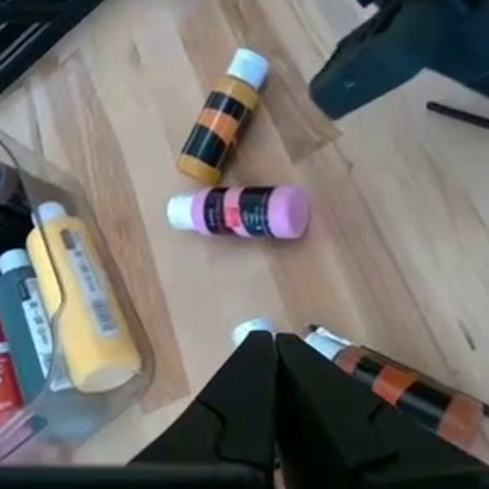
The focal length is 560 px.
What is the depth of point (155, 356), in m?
0.412
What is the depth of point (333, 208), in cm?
36.5
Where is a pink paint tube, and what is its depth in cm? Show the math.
Position in the image: (246, 212)
Edge pixels: (238, 188), (238, 234)
Apparent size = 234 - 188 = 46 px
Physical size: about 3.0 cm
Distance from the camera = focal length * physical size / apparent size = 560 * 3.0 / 46 = 36.5 cm
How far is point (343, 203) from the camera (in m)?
0.362
